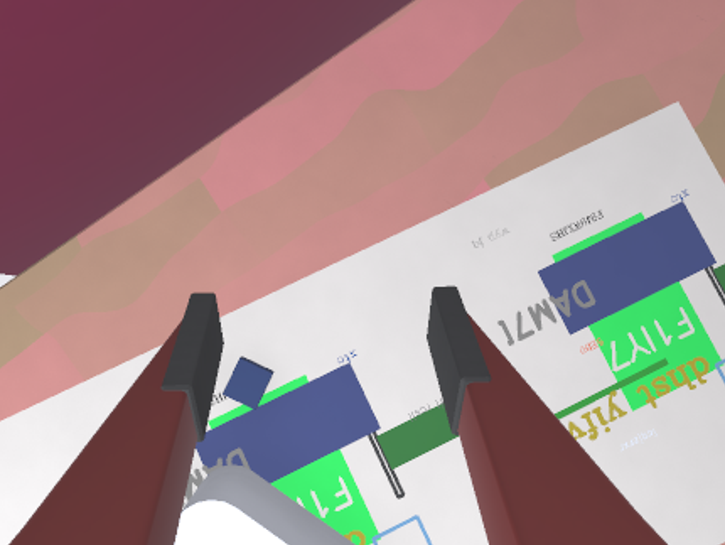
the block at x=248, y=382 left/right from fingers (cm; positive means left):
4.3
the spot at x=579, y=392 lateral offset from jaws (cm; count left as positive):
-16.0
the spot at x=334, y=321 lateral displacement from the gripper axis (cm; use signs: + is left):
-0.9
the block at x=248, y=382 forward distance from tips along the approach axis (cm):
13.8
